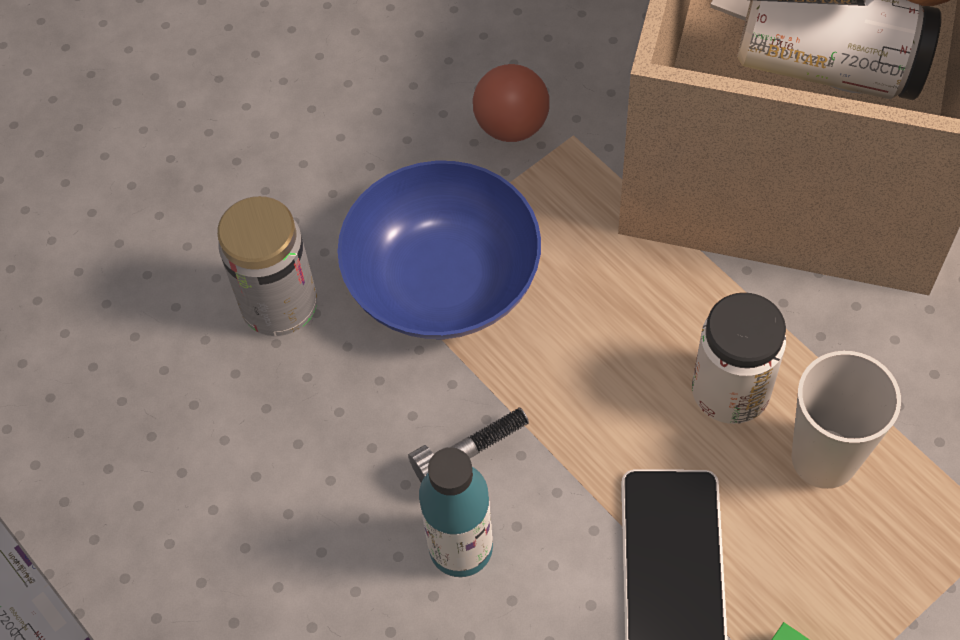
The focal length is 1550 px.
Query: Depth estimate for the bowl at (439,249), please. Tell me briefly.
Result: The depth is 1.30 m.
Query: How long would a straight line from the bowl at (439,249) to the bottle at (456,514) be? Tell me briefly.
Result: My estimate is 0.31 m.
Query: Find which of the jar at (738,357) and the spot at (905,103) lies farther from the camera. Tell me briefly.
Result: It's the spot at (905,103).
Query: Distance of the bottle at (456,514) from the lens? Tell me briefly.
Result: It's 1.07 m away.
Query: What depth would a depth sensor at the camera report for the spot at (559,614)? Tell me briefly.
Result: Maybe 1.15 m.
